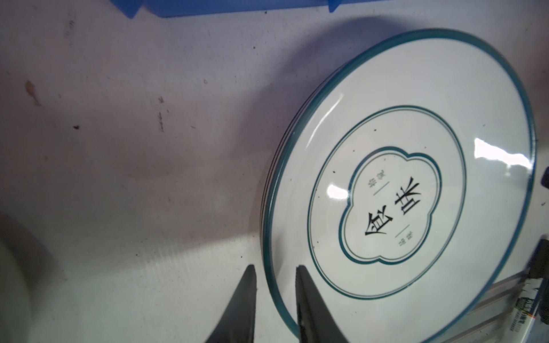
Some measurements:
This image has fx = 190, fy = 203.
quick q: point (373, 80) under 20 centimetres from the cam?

yep

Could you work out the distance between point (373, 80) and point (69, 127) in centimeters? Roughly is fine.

16

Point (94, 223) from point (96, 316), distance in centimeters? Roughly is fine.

6

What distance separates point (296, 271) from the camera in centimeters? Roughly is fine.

9

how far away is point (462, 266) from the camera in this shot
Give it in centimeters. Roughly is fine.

15

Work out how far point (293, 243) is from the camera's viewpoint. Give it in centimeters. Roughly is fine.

11

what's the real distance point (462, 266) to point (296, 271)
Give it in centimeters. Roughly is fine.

15

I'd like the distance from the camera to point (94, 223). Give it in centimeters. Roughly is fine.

11

